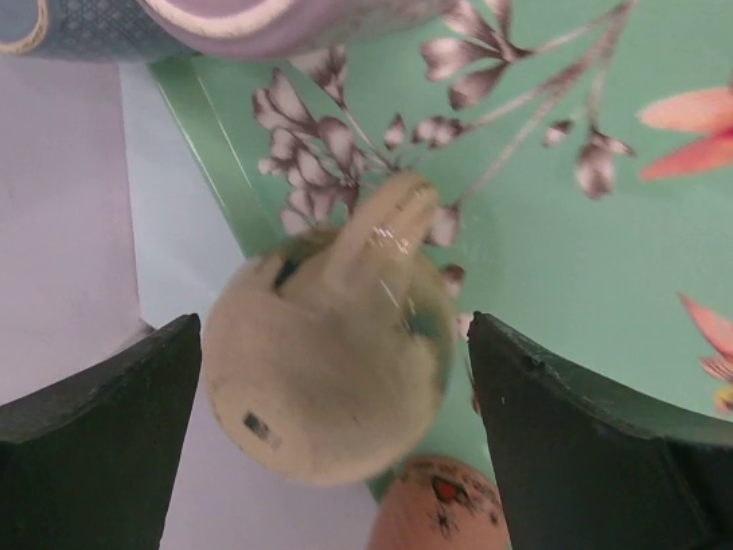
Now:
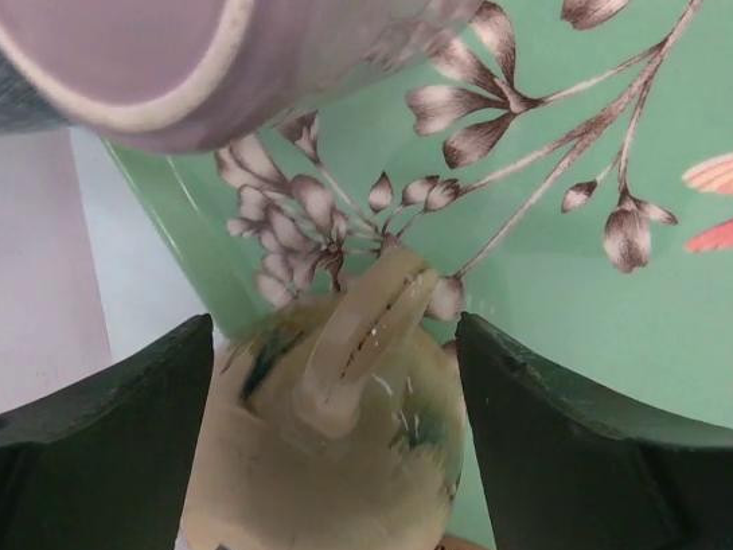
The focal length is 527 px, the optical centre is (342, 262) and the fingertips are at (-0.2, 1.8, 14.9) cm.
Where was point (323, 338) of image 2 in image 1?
[342, 239]
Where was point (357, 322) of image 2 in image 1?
[372, 220]
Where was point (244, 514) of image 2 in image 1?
[271, 381]
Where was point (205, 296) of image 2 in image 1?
[234, 227]
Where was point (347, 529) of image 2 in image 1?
[356, 392]
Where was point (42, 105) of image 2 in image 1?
[129, 35]
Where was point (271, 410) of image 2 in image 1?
[297, 297]
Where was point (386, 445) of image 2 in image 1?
[390, 327]
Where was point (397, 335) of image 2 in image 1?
[403, 244]
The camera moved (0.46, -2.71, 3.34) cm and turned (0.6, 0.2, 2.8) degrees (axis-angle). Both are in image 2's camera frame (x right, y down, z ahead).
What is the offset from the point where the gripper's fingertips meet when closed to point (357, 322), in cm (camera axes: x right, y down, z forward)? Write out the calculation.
Match in image 1: (372, 220)
Lens distortion: small
With the camera's turn undone = (372, 220) rotated by (-0.6, -0.2, -2.8) degrees = (368, 224)
Shift in y = 224 - 322 = -98 px
Pixels from centre = 224 - 262 = -38 px
Depth = (focal length · move down - pixels from centre · move ahead) / shift = (527 · (-2.71) - (-38) · 3.34) / (-98) = (-1428.17 - (-126.92)) / (-98) = -1301.25 / (-98) = 13.3 cm
Right of the camera = (x - centre x) · depth / focal length = (357 - 342) · 13.3 / 527 = 0.4 cm
Down from the camera = (y - centre y) · depth / focal length = (322 - 262) · 13.3 / 527 = 1.5 cm
Offset = (right, down, depth) - fingertips = (0.4, 1.5, 13.3) - (-0.2, 1.8, 14.9) = (0.6, -0.3, -1.6) cm
Between the fingers? maybe
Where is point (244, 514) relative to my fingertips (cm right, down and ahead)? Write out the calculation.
Match in image 1: (271, 381)
Lens distortion: small
With the camera's turn undone = (271, 381) rotated by (-0.6, -0.2, -2.8) degrees = (275, 390)
Shift in y = 390 - 514 = -124 px
Pixels from centre = 390 - 262 = 128 px
Depth = (focal length · move down - pixels from centre · move ahead) / shift = (527 · (-2.71) - 128 · 3.34) / (-124) = (-1428.17 - 427.52) / (-124) = -1855.69 / (-124) = 15.0 cm
Right of the camera = (x - centre x) · depth / focal length = (244 - 342) · 15.0 / 527 = -2.8 cm
Down from the camera = (y - centre y) · depth / focal length = (514 - 262) · 15.0 / 527 = 7.2 cm
Offset = (right, down, depth) - fingertips = (-2.8, 7.2, 15.0) - (-0.2, 1.8, 14.9) = (-2.6, 5.4, 0.1) cm
Between the fingers? no
